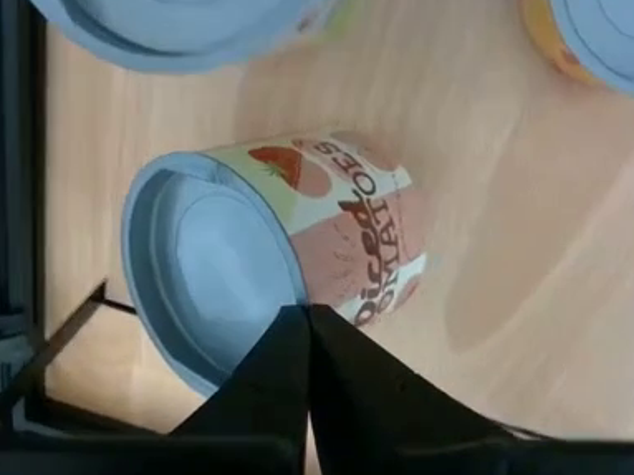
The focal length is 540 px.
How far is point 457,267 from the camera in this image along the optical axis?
7.13 inches

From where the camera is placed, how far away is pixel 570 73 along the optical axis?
0.154 m

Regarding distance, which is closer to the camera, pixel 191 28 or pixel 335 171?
pixel 191 28

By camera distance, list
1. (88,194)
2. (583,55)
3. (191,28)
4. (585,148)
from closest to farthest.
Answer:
(191,28), (583,55), (585,148), (88,194)

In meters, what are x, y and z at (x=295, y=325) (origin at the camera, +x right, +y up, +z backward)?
(-0.004, -0.015, -0.094)

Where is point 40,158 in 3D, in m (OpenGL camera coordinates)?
(-0.127, 0.037, -0.233)

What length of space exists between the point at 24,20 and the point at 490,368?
8.77 inches

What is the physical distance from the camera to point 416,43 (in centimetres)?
16.5

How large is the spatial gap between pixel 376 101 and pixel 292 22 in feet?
0.286

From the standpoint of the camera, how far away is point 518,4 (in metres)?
0.158

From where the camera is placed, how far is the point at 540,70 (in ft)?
0.534

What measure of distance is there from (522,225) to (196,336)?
10.4cm

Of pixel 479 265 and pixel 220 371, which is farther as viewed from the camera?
pixel 479 265

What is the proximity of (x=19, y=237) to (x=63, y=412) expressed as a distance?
10.3 cm

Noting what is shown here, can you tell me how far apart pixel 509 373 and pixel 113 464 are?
0.175 meters

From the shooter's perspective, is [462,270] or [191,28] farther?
[462,270]

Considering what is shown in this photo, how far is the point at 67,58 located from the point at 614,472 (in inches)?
9.35

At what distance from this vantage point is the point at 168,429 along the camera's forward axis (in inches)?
10.70

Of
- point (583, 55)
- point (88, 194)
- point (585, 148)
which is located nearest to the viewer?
point (583, 55)

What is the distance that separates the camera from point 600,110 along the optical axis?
161 millimetres

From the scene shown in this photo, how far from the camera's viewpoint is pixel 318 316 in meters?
0.100

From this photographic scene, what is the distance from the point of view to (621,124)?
16.1 centimetres

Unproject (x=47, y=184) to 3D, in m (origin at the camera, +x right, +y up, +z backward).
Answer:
(-0.126, 0.025, -0.237)
